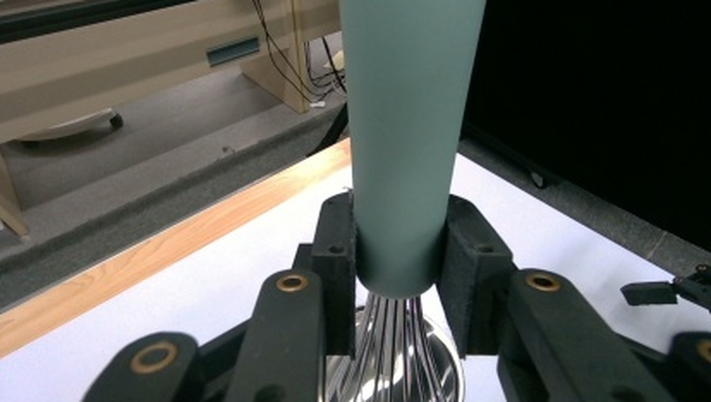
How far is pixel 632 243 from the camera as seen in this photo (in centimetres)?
127.8

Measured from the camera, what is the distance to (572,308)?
0.202 ft

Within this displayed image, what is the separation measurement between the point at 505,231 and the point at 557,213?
0.079 metres

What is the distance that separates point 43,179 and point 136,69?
682 millimetres

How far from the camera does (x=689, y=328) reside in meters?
0.371

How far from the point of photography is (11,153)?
1598 mm

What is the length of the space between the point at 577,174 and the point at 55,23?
1416 millimetres

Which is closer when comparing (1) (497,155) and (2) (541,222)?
(2) (541,222)

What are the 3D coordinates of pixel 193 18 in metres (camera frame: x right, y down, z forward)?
(-0.545, -0.614, 1.238)

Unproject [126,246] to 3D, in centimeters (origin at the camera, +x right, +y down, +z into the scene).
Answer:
(-77.4, 15.4, 124.2)

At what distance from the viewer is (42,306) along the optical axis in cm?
41.3

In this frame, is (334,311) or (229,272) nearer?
(334,311)

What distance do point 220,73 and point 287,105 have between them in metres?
0.556

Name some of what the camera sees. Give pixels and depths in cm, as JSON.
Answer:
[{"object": "whisk", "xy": [407, 126], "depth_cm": 6.9}]

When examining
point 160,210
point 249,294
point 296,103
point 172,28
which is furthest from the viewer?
point 296,103

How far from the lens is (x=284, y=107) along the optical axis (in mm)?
1830

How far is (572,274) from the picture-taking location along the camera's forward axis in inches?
16.38

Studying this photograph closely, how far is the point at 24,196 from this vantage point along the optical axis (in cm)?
140.9
